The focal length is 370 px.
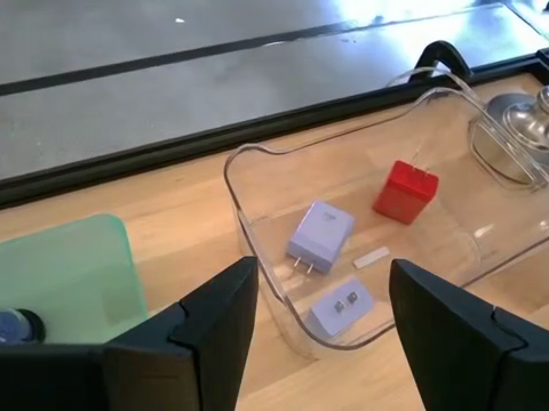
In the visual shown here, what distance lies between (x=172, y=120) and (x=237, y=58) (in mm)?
502

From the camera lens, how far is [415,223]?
0.393 m

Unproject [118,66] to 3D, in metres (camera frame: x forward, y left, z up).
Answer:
(1.697, 0.704, 0.628)

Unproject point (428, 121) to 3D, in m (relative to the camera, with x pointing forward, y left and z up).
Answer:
(0.480, -0.203, 0.111)

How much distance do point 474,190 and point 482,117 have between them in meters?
0.105

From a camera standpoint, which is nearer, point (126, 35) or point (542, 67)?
point (542, 67)

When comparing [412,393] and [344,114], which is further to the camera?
[344,114]

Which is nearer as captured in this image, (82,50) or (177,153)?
(177,153)

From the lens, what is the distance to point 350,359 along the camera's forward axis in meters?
0.313

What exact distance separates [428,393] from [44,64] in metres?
2.004

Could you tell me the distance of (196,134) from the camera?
0.405 metres

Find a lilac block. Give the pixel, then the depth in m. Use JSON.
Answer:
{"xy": [318, 233], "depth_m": 0.340}

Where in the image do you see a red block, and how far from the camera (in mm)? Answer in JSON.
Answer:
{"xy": [406, 191], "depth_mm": 349}

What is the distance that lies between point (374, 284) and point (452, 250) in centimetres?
9.9

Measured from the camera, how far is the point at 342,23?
6.779 feet

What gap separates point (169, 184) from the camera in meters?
0.389

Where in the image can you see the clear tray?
[261,171]

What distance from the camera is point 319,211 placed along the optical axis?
35.2 cm

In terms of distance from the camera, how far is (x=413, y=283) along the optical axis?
3.41 inches

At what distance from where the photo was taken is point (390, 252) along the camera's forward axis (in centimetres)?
37.2
